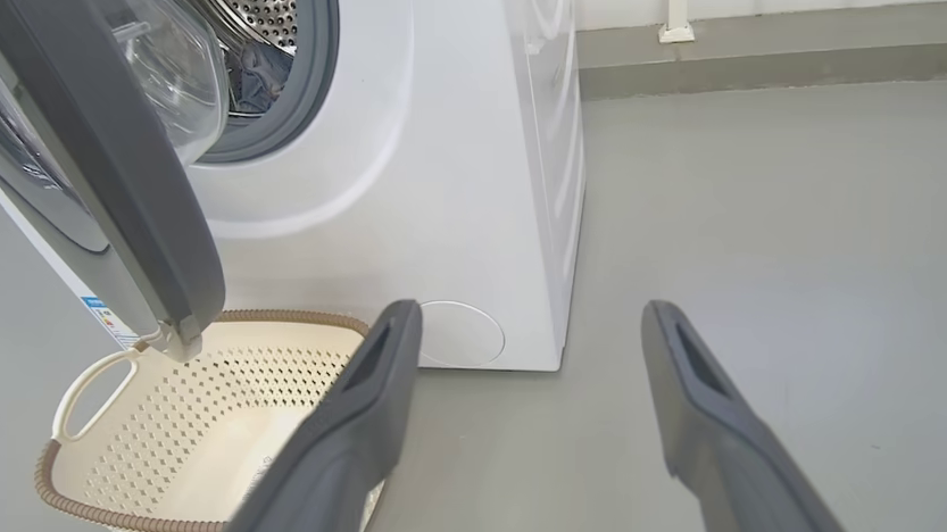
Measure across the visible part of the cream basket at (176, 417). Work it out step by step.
True size ≈ 21.5 cm
Edge pixels: (97, 523), (257, 310)
Size in pixels = sqrt((257 - 97)^2 + (523 - 310)^2) = 266 px
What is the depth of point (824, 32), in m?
1.019
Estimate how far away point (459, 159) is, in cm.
43.0
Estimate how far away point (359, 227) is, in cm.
49.3
